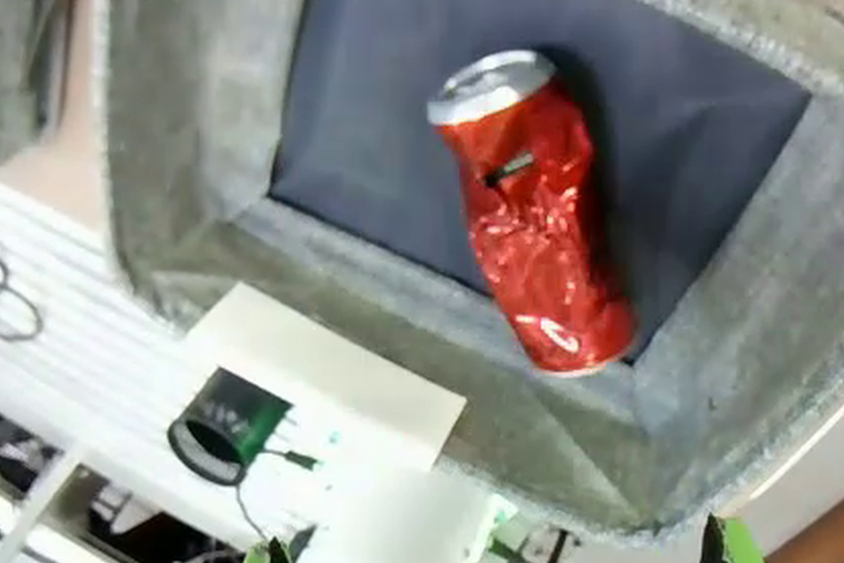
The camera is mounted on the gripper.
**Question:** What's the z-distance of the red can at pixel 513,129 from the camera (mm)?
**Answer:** Approx. 255 mm.

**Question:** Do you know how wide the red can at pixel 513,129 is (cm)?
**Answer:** Approx. 5.2 cm.

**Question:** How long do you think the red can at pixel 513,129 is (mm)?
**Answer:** Approx. 136 mm.

